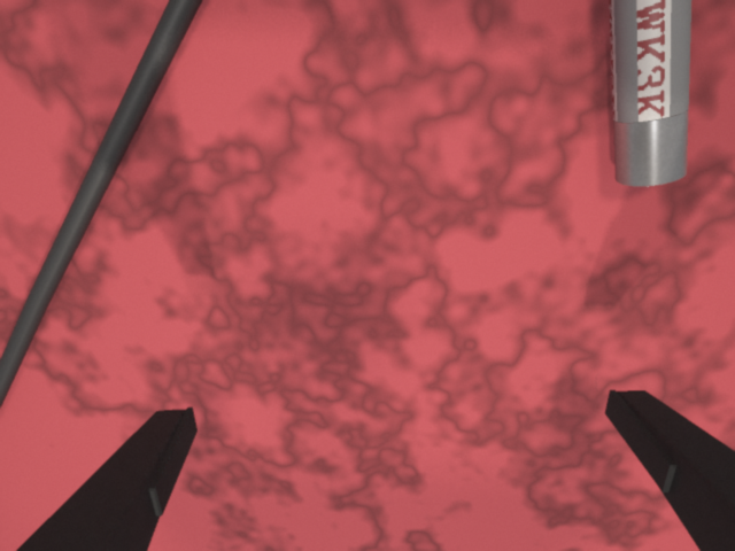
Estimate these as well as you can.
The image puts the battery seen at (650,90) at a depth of ten centimetres.
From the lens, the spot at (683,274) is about thirteen centimetres away.
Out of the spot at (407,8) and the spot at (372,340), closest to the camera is the spot at (407,8).
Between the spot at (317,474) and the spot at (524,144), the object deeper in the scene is the spot at (317,474).
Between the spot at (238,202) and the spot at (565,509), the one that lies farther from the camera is the spot at (565,509).
